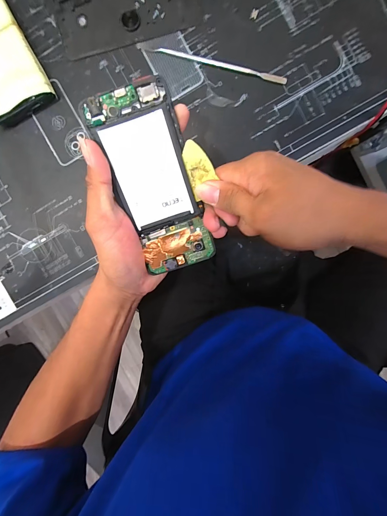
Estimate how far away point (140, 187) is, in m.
0.222
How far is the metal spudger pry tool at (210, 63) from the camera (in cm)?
27.6
